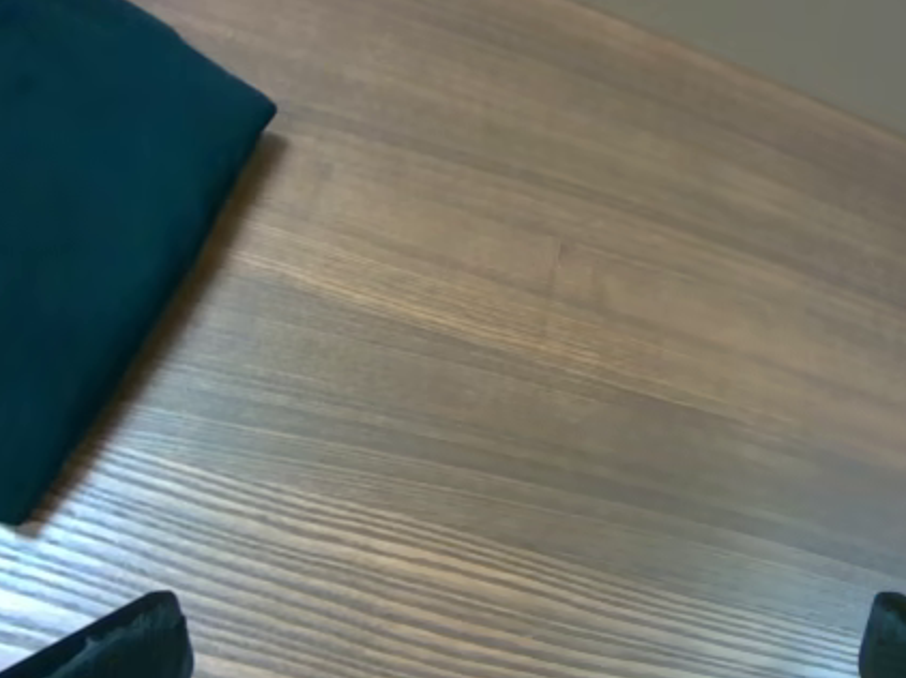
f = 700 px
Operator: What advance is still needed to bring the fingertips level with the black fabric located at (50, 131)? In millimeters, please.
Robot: The black fabric located at (50, 131) is 315 mm ahead.
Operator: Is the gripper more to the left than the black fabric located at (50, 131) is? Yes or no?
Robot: no
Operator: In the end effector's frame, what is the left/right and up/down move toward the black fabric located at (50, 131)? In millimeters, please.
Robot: To line the gripper up with the black fabric located at (50, 131) in its own frame, it should move 256 mm left and 30 mm up.
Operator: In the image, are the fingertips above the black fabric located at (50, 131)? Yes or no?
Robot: No.
